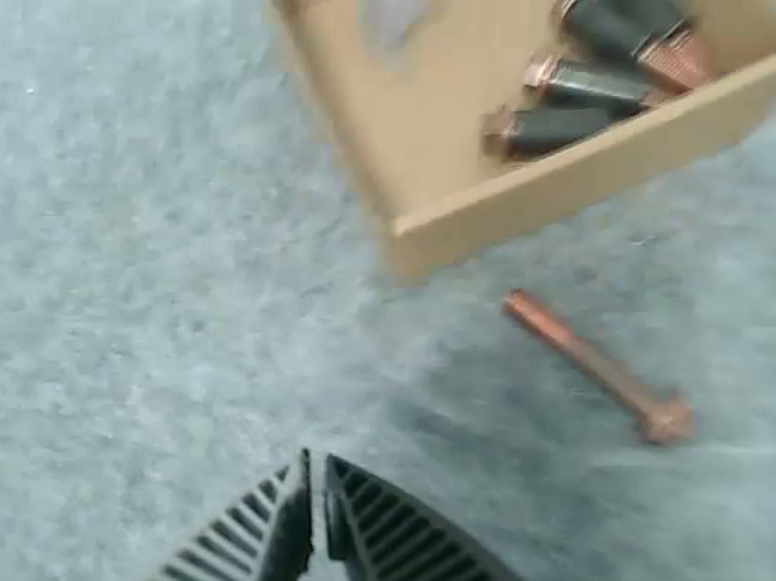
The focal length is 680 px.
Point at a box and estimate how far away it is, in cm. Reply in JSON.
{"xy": [577, 171], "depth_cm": 22.4}
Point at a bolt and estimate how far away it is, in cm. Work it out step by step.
Position in the image: (595, 365)
Edges: (529, 293), (684, 439)
Size in pixels = √((684 - 529)² + (439 - 293)²) = 213 px
Actual size ≈ 6.9 cm
Depth = focal length · actual size / size in pixels = 680 · 6.9 / 213 = 22.0 cm
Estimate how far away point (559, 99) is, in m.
0.255
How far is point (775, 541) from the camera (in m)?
0.208
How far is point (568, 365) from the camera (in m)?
0.233
